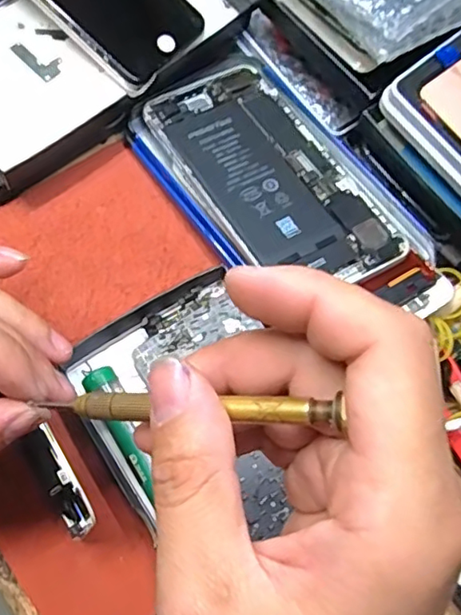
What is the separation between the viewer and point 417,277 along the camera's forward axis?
0.993 ft

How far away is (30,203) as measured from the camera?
32.3cm

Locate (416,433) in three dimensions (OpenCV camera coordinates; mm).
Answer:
(40, 28, 128)

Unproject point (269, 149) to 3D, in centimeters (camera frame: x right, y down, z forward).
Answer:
(2.1, -8.6, 33.5)

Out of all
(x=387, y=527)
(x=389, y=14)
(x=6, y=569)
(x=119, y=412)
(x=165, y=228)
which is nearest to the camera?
(x=387, y=527)

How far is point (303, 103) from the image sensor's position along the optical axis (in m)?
0.357

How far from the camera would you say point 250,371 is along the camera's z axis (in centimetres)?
16.4

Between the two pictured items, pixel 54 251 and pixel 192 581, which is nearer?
pixel 192 581

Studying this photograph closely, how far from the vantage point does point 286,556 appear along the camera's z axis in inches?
5.53

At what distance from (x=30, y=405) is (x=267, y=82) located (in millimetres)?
249

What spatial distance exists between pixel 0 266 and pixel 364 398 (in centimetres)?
15.5

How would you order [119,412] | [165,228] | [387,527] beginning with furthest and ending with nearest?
[165,228] → [119,412] → [387,527]

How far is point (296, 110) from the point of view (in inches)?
13.85

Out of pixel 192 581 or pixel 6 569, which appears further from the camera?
pixel 6 569

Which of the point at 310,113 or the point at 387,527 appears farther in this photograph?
the point at 310,113

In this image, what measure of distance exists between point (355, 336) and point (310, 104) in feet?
0.833

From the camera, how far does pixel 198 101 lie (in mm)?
351

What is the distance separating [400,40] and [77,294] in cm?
20.1

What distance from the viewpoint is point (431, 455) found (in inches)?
5.03

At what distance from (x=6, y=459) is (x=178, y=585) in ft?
0.543

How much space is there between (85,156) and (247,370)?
0.227 metres

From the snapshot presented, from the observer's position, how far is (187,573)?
0.135 m

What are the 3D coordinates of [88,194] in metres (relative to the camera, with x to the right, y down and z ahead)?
(-0.081, -0.063, 0.329)
